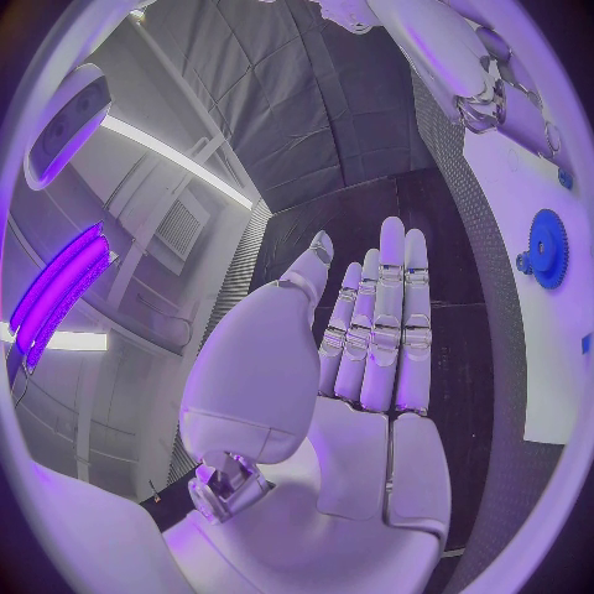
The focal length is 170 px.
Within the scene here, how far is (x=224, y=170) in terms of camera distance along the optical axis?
6.753 feet

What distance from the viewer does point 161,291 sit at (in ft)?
4.918

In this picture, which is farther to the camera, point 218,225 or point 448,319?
point 218,225

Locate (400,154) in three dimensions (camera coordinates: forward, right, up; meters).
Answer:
(0.886, 0.710, 0.814)

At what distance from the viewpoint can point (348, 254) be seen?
0.929 m

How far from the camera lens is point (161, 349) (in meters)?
1.439

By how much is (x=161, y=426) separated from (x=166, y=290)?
48.82 inches

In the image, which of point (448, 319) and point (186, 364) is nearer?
point (448, 319)

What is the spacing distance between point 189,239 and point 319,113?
181.4 centimetres

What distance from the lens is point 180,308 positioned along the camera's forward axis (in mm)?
1632

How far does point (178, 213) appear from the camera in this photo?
65.13 inches

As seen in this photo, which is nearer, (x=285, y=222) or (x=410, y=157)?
(x=410, y=157)

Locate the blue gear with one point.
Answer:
(545, 248)

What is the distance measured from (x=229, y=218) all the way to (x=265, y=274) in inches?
51.23

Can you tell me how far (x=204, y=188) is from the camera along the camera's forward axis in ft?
6.155

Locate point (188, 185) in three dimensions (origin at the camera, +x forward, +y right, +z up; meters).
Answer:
(1.699, -1.419, 1.171)

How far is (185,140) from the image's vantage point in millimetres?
1474

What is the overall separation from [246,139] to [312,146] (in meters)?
0.496
